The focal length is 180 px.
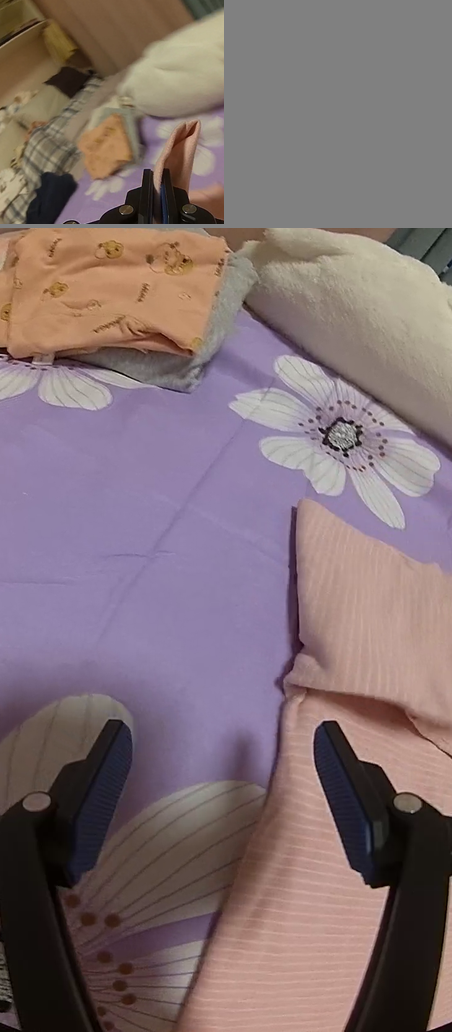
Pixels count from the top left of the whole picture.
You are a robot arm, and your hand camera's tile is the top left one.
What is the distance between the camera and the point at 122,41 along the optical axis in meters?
1.35

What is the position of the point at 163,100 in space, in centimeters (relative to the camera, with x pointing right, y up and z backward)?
(13.4, 3.2, -46.6)

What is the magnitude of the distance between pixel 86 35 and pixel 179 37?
1.25 meters

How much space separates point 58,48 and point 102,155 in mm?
1272

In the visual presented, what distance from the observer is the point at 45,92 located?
144.3 centimetres

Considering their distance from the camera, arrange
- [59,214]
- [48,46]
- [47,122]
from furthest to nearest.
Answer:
[48,46] > [47,122] > [59,214]

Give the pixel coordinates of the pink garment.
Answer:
(179, 150)

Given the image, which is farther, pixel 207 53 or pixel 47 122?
pixel 47 122

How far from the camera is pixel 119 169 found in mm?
624

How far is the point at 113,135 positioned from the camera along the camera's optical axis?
628mm

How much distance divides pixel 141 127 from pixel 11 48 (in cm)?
140.9

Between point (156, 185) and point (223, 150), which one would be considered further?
point (223, 150)

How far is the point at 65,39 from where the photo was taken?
146.8cm

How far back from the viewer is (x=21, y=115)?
1.32 m

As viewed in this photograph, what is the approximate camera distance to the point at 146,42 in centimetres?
125.7

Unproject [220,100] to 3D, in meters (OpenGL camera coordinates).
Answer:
(0.258, 0.032, -0.380)

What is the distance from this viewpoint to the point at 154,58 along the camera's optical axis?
454mm

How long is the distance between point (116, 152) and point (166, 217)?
54.6cm
